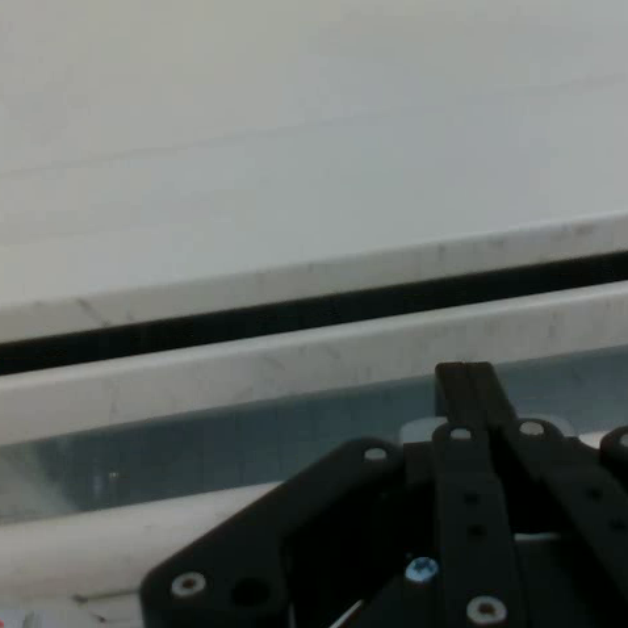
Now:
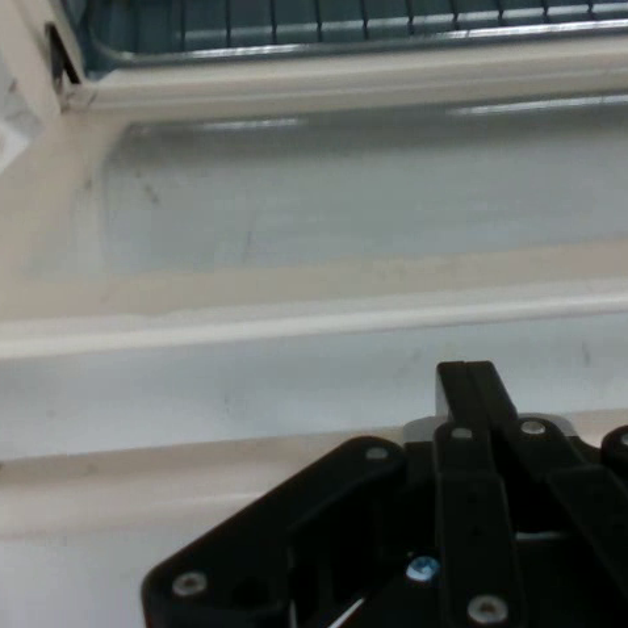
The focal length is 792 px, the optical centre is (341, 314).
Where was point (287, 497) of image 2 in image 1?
on the gripper
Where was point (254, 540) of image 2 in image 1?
on the gripper
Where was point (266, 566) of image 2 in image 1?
on the gripper
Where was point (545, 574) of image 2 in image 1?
on the gripper
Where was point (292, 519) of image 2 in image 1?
on the gripper
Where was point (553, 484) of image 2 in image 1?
on the gripper
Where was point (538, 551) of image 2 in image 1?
on the gripper
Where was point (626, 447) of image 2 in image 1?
on the gripper
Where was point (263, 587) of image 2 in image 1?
on the gripper
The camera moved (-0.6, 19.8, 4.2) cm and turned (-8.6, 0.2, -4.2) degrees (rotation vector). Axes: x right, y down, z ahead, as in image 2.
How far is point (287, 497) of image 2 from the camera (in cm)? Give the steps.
Same point in image 1: it moves with the camera, so can't triangulate
Estimated depth ≈ 12.5 cm
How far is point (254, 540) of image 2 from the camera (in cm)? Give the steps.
Same point in image 1: it moves with the camera, so can't triangulate
Estimated depth ≈ 11.5 cm
